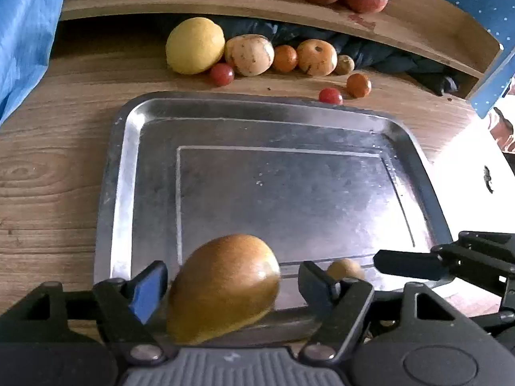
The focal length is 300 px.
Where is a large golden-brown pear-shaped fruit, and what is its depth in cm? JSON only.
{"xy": [224, 287], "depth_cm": 13.3}
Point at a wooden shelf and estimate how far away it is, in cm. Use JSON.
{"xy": [270, 4], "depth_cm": 27.6}
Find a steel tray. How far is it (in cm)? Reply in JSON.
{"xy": [119, 178], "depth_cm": 19.4}
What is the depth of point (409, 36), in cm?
32.4
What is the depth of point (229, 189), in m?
0.22
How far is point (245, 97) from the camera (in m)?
0.26
